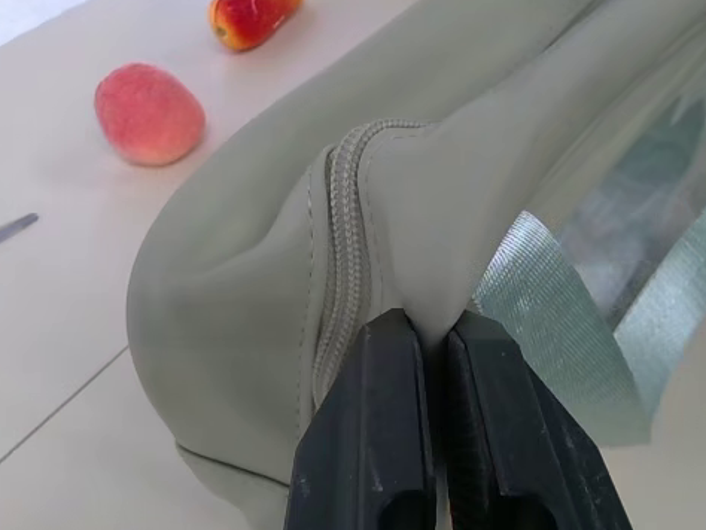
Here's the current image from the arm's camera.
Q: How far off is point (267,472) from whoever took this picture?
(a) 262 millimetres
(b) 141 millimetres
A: b
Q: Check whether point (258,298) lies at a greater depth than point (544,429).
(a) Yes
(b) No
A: a
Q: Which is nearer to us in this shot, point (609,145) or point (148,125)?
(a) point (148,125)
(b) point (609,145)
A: b
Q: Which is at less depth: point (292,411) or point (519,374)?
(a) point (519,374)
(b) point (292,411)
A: a
